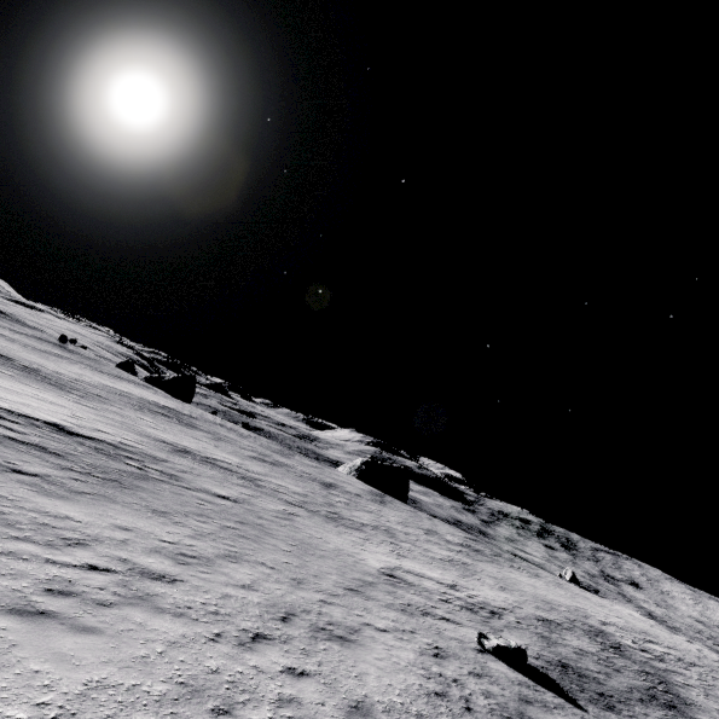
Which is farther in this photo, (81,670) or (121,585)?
(121,585)

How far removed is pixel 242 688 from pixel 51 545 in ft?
15.4

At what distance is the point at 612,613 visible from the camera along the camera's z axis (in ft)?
105

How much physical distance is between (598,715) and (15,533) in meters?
14.8

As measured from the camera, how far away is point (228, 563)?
1044cm

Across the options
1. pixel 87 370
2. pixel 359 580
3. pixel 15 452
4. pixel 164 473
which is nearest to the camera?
pixel 15 452

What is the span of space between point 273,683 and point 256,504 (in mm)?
13860

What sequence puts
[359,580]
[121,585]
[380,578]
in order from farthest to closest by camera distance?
[380,578]
[359,580]
[121,585]

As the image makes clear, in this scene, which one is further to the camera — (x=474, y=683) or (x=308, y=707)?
(x=474, y=683)

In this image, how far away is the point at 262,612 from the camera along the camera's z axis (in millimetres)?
8460

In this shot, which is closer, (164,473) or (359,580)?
(359,580)

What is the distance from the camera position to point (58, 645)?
16.5 feet

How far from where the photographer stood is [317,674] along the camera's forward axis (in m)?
6.88

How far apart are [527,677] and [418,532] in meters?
24.7

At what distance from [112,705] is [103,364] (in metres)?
79.2

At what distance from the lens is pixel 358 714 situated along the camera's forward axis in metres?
6.21

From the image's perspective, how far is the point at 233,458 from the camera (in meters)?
32.5

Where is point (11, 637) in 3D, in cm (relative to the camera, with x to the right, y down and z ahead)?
(-421, 337, 485)

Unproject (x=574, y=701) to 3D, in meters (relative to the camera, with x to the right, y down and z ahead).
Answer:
(6.05, 9.62, 11.00)

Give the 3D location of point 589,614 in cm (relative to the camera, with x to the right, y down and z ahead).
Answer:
(1638, 1820, 2772)

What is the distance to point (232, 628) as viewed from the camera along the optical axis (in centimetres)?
725

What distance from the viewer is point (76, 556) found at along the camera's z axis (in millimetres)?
7516

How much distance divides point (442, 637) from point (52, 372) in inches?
1589
